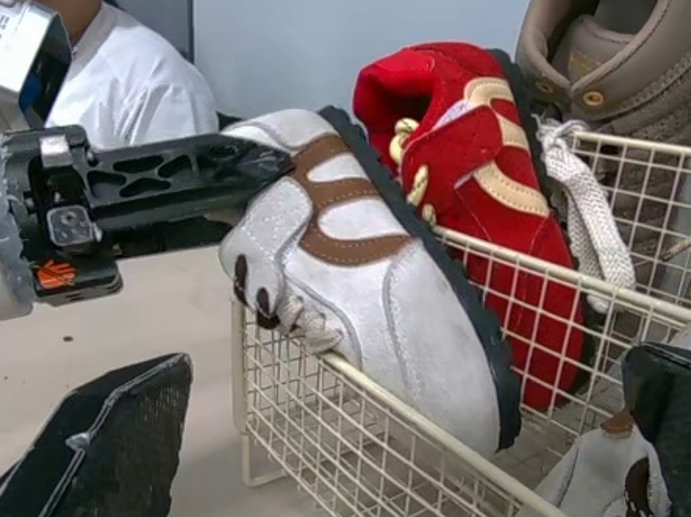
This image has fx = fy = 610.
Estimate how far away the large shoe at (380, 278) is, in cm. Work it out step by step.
Real span ≈ 6.0 cm
Edge pixels: (301, 336), (435, 239)
Apparent span = √((435 − 301)² + (336 − 239)²) = 165 px
Distance from the camera = focal length × real span / apparent span = 610 × 6.0 / 165 = 22.2 cm
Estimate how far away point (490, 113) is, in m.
0.240
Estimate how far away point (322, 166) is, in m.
0.228
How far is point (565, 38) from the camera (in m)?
0.272
